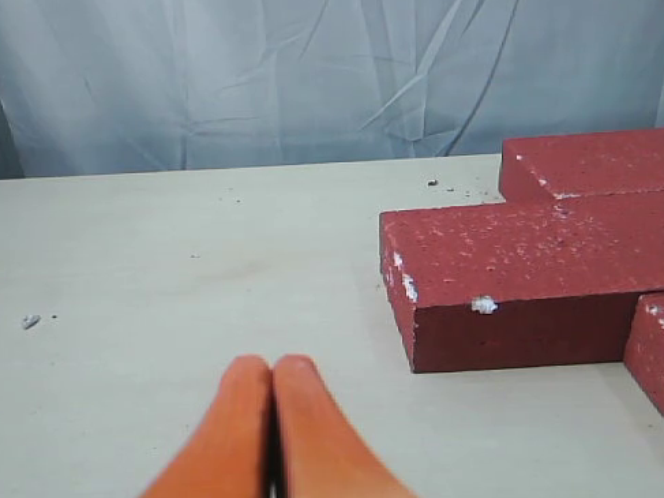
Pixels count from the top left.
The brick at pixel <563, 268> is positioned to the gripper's right.
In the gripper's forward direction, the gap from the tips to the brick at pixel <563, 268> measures 27.2 cm.
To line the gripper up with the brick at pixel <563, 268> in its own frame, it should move 17.9 cm to the right and 9.2 cm down.
